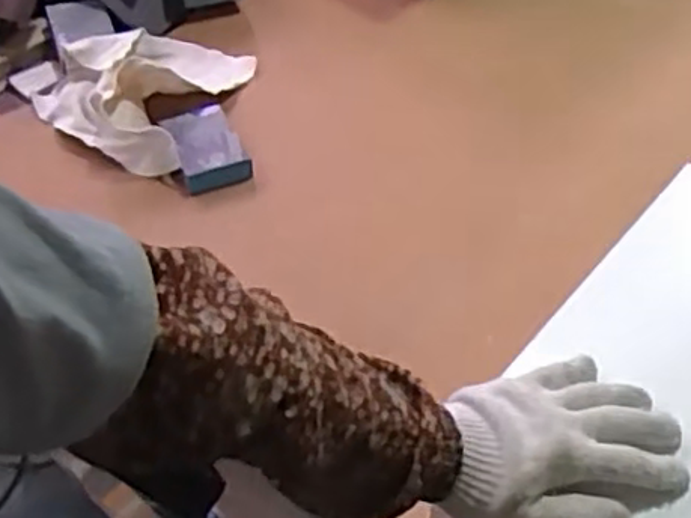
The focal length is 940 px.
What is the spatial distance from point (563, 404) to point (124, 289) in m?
0.341

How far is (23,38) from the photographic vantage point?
3.730ft

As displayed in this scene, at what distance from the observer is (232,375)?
0.452 meters

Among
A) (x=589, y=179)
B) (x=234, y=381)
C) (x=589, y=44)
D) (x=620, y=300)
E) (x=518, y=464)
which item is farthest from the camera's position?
(x=589, y=44)

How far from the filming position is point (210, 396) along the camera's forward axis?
1.467 feet

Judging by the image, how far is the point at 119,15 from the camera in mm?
1174

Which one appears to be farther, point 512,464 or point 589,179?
point 589,179

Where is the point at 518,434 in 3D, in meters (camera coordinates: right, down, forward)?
(0.109, 0.110, 0.593)

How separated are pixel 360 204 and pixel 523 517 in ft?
1.532

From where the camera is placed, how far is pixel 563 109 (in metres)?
1.060

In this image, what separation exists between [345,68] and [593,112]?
295 mm

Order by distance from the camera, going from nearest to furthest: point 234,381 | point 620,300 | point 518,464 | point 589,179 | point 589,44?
1. point 234,381
2. point 518,464
3. point 620,300
4. point 589,179
5. point 589,44

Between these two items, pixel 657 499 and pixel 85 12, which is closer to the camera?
pixel 657 499

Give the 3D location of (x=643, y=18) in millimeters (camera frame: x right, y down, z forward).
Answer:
(364, -294, 1156)

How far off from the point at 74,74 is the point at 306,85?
27.1 centimetres

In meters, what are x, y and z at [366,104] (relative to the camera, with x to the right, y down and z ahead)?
(0.025, -0.180, 1.096)

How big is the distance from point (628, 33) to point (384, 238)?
438mm

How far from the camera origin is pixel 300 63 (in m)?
1.140

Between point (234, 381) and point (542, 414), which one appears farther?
point (542, 414)

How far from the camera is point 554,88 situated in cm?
109.0

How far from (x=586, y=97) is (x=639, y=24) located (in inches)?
6.07

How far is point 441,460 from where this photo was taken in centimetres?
55.9

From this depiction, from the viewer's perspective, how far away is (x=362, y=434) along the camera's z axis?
0.526 m
